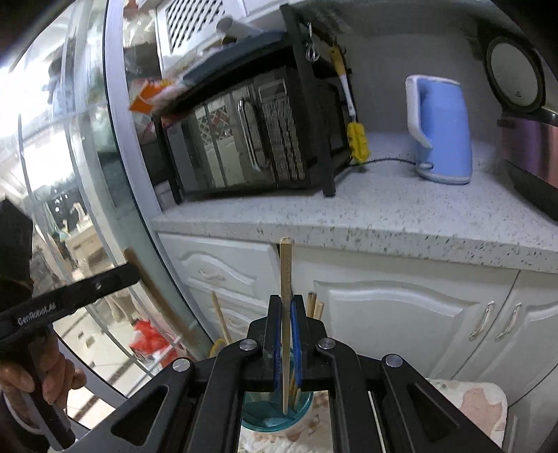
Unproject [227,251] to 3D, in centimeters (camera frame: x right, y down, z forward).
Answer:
(-11.5, 1.0, 45.5)

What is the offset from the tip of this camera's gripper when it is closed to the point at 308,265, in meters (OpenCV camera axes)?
(0.047, -0.004, 0.256)

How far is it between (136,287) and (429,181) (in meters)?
0.91

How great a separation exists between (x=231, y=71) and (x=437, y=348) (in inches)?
28.67

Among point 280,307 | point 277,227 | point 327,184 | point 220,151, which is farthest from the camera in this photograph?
point 220,151

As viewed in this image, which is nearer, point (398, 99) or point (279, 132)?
point (279, 132)

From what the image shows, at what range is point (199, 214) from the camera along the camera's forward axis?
0.50 metres

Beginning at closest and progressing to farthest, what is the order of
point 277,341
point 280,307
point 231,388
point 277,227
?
1. point 231,388
2. point 277,341
3. point 280,307
4. point 277,227

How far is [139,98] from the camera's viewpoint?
0.38 m

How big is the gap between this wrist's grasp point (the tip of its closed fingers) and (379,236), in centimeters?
19.5

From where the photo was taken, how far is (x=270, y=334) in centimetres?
8.7

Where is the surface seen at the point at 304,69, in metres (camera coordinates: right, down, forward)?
(0.039, -0.304, 0.272)

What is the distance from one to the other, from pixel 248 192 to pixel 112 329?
1618 millimetres

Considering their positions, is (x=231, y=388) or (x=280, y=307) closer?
(x=231, y=388)

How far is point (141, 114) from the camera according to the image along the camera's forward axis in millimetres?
543

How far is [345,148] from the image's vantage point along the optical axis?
50.3cm

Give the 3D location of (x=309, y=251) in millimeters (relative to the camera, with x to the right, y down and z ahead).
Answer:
(49, 8, 363)

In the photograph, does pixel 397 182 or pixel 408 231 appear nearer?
pixel 408 231

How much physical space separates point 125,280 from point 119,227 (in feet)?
1.90

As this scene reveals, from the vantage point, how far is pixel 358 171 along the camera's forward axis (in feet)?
1.81

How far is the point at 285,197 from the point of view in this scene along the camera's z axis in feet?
1.47

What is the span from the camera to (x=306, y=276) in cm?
40.6

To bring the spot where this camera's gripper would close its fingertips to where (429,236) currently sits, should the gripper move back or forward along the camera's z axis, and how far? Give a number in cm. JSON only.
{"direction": "forward", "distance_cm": 9.7}

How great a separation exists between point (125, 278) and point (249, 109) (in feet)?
1.24

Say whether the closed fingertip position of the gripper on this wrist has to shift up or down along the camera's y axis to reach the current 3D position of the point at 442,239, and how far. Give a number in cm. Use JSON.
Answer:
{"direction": "up", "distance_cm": 4.7}

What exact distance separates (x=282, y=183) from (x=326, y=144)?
4.81 inches

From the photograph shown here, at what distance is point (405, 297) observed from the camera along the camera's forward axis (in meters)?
0.32
